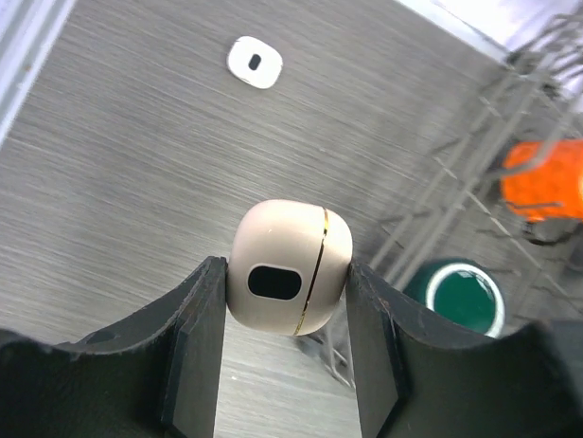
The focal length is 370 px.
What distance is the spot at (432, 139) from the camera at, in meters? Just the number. 0.462
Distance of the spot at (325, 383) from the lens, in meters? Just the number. 0.391
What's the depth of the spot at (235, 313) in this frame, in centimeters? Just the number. 14.0
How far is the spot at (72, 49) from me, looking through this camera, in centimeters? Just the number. 35.1
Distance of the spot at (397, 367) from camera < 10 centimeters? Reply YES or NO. YES.
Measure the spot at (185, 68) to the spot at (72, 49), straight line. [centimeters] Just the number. 10.3
